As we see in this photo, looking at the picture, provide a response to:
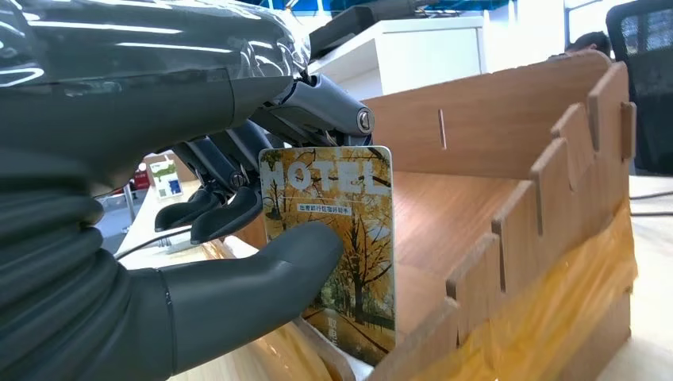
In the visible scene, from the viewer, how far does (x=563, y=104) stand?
0.172 m

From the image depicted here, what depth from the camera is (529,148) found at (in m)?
0.192

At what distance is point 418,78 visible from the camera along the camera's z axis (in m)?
0.462

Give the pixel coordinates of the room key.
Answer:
(366, 250)
